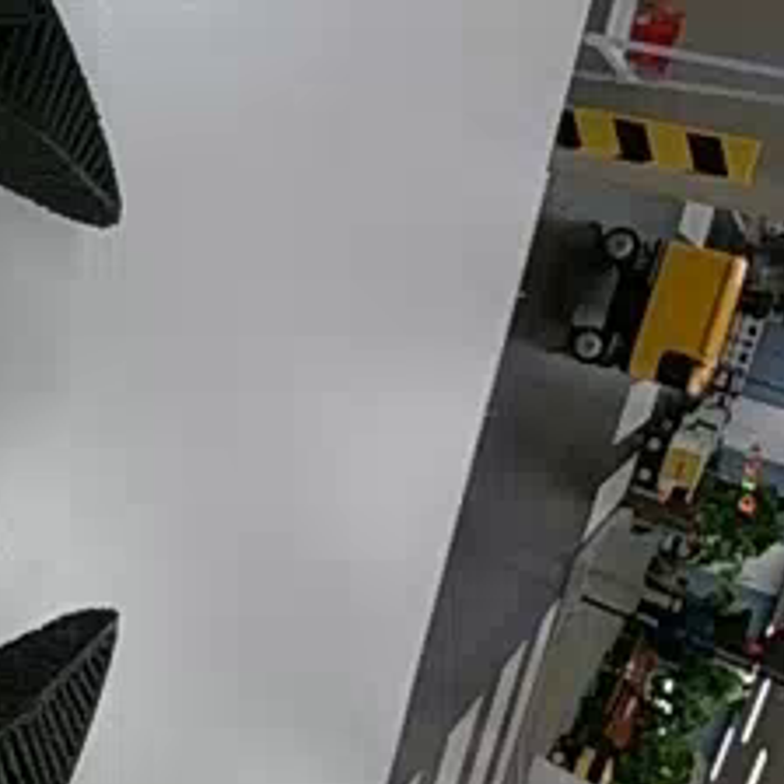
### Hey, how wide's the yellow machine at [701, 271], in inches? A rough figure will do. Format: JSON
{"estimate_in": 17}

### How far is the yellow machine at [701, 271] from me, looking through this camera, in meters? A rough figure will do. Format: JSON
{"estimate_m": 3.77}

